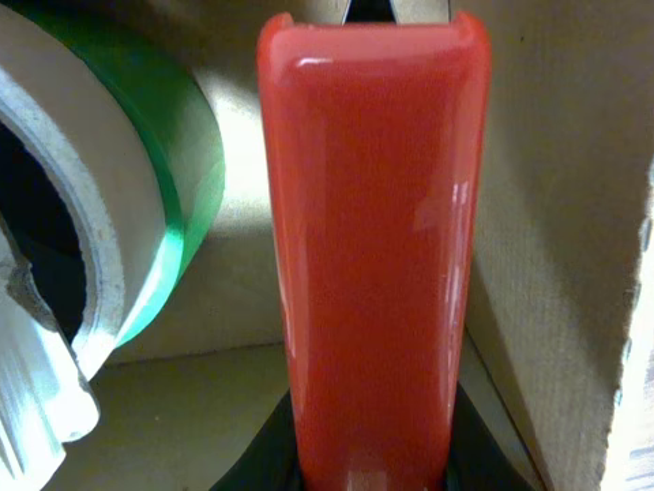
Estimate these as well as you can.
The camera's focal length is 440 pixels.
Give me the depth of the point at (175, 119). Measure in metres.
0.113 m, roughly.

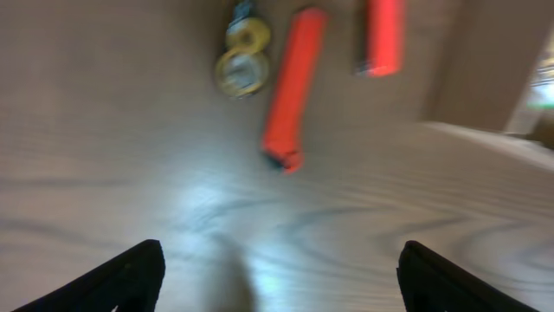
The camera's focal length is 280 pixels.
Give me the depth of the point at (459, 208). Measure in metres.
0.317 m, roughly.

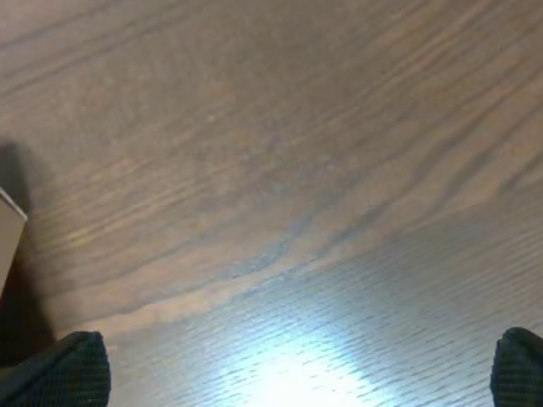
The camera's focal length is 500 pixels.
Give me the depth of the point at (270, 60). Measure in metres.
0.329 m, roughly.

